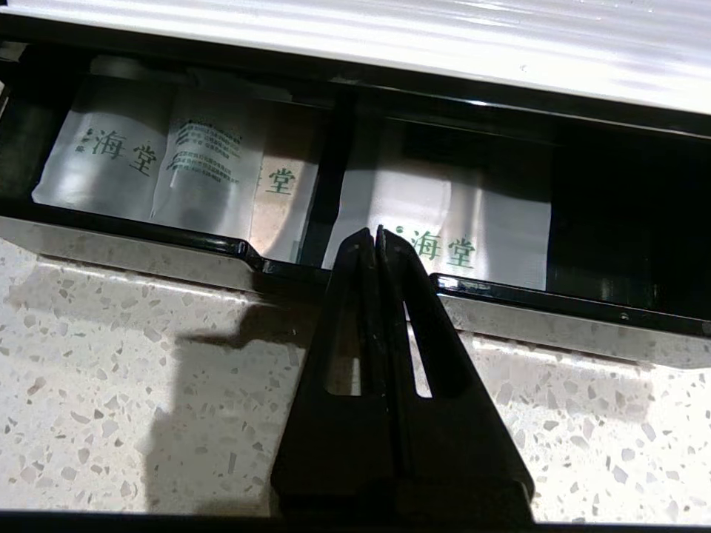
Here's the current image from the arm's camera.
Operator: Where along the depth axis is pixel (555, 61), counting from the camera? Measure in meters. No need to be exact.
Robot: 0.12 meters
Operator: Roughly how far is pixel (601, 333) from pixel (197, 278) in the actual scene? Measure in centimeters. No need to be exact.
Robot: 11 centimeters
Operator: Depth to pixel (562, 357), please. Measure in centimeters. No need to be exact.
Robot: 16 centimeters
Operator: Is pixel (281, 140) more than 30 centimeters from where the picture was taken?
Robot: no
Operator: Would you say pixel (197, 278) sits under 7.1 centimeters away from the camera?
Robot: no
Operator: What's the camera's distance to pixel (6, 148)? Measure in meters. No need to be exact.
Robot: 0.13 meters
